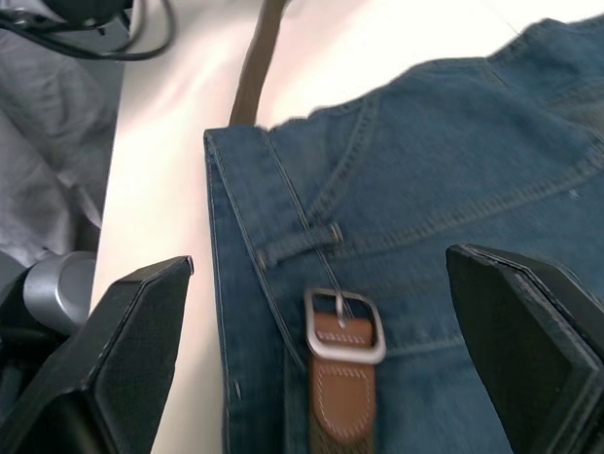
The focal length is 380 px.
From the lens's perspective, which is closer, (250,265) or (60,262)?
(250,265)

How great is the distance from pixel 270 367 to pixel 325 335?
1.36 inches

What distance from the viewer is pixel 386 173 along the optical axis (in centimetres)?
27.2

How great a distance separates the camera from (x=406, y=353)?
20.5 cm

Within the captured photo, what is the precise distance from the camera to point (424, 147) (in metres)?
0.284

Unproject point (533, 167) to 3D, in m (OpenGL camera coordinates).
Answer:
(0.161, 0.042, -0.263)

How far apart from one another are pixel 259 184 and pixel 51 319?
0.259 m

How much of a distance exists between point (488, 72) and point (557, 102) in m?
0.059

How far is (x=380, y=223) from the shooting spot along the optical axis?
0.250 meters

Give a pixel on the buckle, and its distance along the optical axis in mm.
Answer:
[342,325], 198 mm

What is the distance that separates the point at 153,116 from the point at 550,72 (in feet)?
1.128

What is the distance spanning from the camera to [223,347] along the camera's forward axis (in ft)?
0.705

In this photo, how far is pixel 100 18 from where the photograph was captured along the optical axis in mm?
284

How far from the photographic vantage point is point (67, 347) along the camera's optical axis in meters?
0.062

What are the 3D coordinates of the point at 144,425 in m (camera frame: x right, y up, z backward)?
(-0.029, -0.036, -0.070)

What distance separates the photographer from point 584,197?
24.5 cm

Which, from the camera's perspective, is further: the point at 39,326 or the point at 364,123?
the point at 39,326
